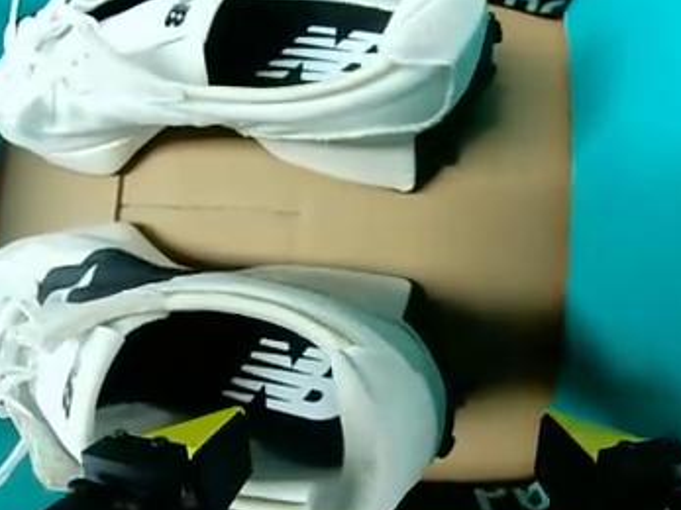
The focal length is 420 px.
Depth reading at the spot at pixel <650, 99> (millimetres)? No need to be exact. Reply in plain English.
Roughly 114 mm.
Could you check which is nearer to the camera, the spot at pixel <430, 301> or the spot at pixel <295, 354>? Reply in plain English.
The spot at pixel <295, 354>.
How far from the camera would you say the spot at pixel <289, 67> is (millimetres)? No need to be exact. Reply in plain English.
Roughly 161 mm.
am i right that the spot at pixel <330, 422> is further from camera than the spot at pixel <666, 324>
yes
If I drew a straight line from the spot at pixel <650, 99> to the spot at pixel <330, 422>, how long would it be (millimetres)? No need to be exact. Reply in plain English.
Approximately 177 mm.
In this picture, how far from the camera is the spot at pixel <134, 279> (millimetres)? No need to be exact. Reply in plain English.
The spot at pixel <134, 279> sits about 149 mm away.
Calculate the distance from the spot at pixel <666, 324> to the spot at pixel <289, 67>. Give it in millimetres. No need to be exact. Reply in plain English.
Best guess: 173 mm.
